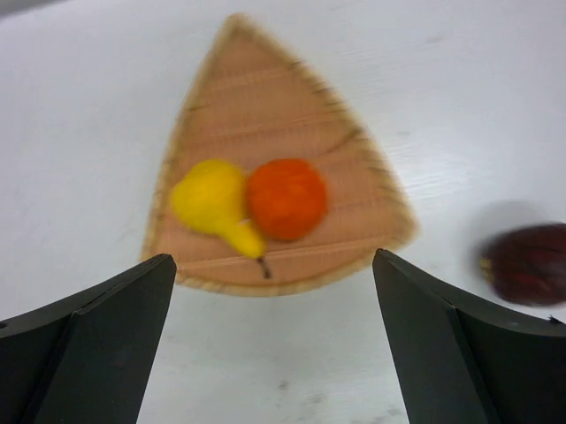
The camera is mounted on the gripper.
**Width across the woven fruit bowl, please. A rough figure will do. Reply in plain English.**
The real width of the woven fruit bowl is roughly 200 mm.

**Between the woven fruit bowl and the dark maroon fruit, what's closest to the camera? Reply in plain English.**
Of the two, the woven fruit bowl and the dark maroon fruit, the one nearest the camera is the dark maroon fruit.

